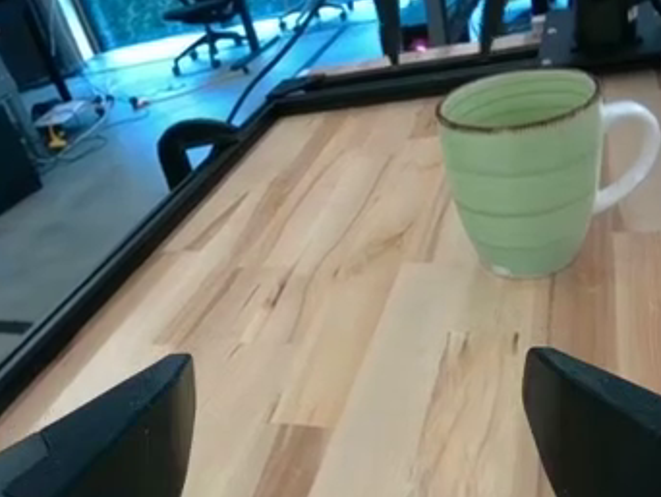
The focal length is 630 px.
my fingertips and the handle: how far apart? Answer: 333mm
If the gripper were to line up with the light green mug, would it shift left or right? Answer: Right
Tell me whether the jaws would still fall short of the light green mug once pushed 500mm along their axis. Answer: No
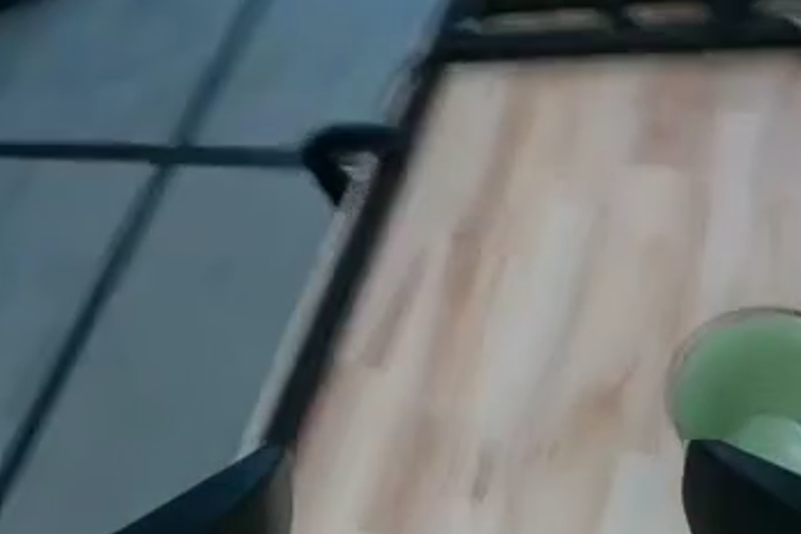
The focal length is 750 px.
my fingertips and the green mug: how far apart? Answer: 279mm
